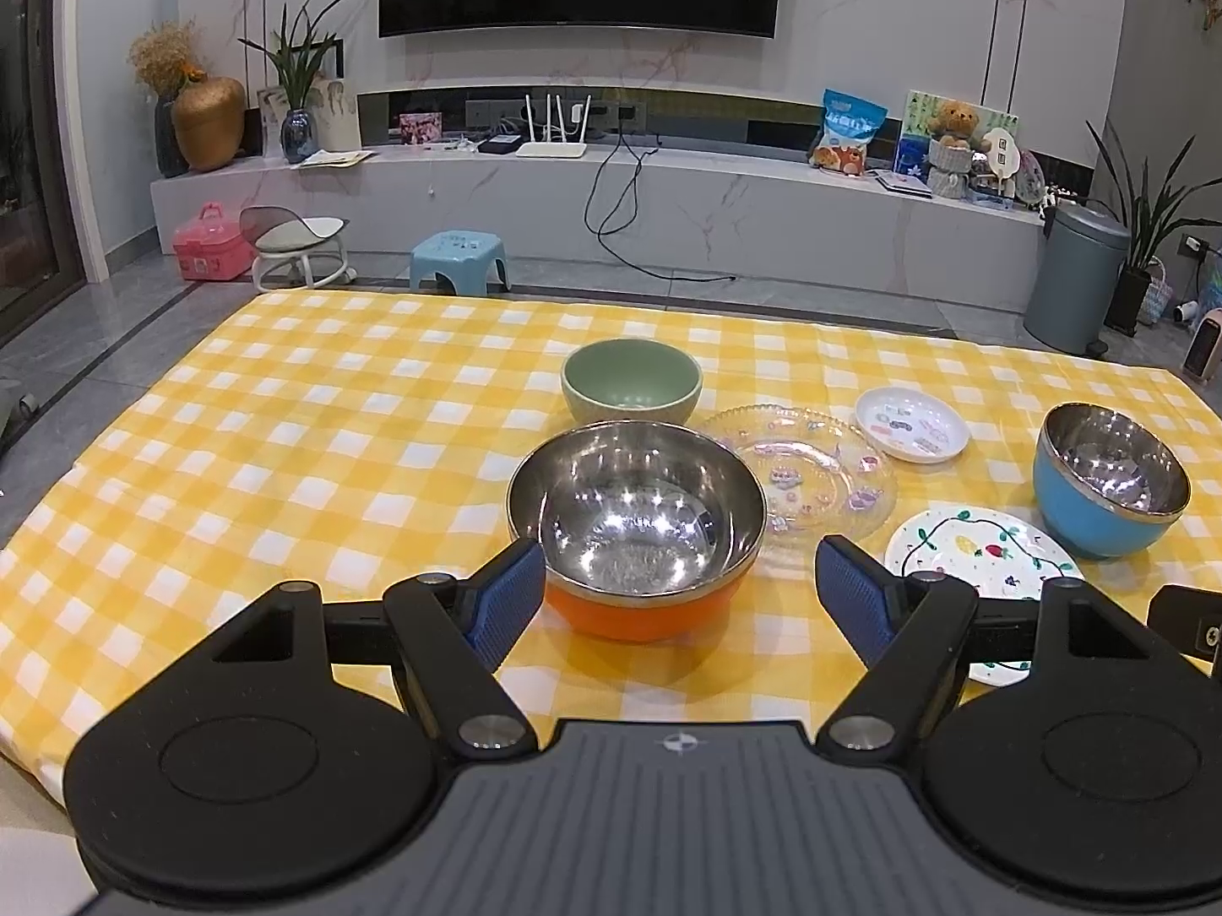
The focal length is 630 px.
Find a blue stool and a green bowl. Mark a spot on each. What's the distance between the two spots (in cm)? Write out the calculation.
Blue stool: at (457, 255), depth ≈ 139.4 cm
Green bowl: at (626, 377), depth ≈ 45.9 cm
Offset in the image plane ≈ 57.7 cm
Depth offset = 139.4 - 45.9 = 93.5 cm
Total distance = √(offset in the image plane² + depth offset²) = √(57.7² + 93.5²) = 109.9 cm
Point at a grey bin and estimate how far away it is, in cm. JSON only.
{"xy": [1086, 252], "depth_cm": 139.6}
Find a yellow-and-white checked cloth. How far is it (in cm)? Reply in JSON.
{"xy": [344, 441], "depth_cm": 41.6}
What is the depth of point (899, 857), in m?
0.041
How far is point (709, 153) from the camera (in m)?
1.767
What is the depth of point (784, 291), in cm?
168.8
